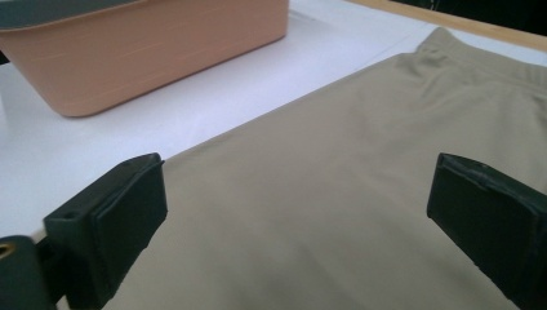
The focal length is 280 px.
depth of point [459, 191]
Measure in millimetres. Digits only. 79
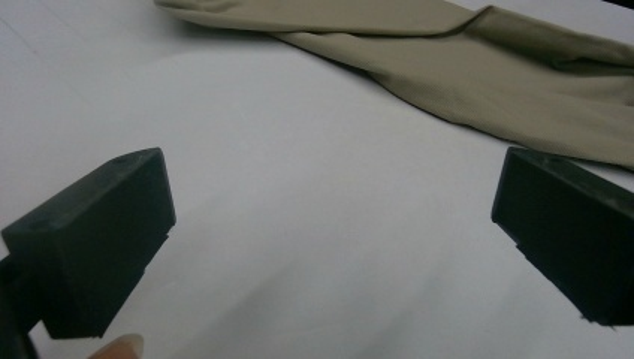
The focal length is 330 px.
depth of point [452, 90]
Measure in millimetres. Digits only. 217
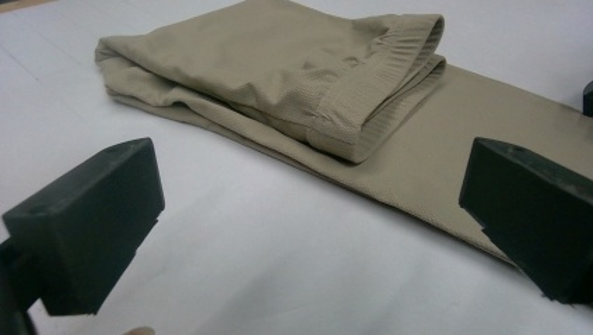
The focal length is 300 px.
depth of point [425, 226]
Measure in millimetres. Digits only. 141
